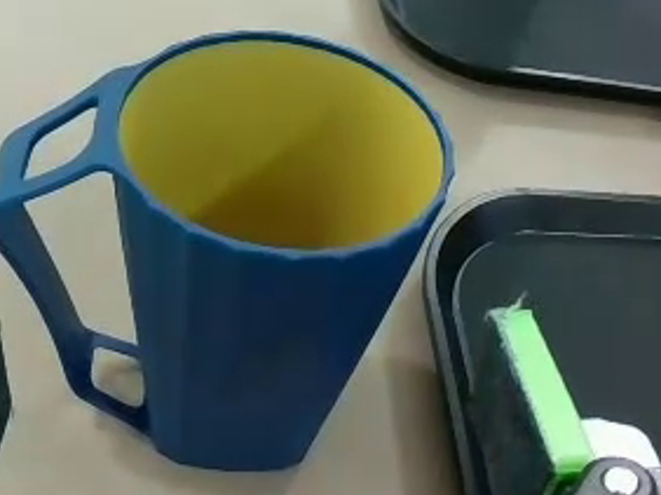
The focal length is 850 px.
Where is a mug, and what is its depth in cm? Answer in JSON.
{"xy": [282, 170], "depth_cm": 23.7}
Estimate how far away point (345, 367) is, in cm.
20.7
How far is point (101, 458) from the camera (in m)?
0.241
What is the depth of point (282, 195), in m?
0.241
